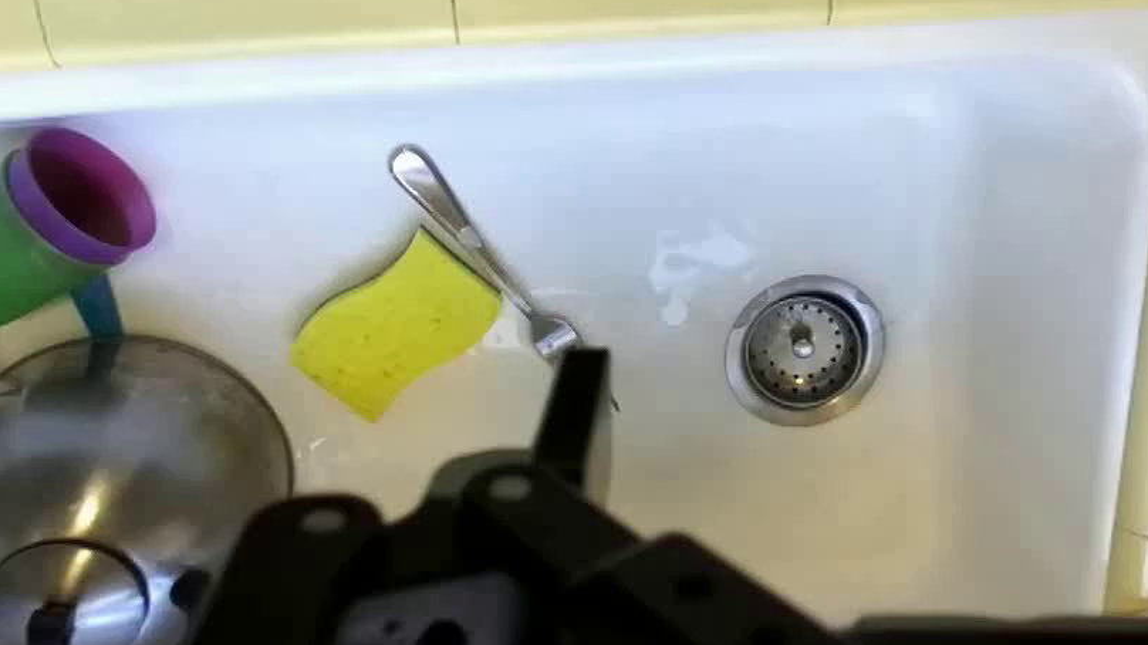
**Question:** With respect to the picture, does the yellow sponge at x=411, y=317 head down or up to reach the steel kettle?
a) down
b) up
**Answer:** a

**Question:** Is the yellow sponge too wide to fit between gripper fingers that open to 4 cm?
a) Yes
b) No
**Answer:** a

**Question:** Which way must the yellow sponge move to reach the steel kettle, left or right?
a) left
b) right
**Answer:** a

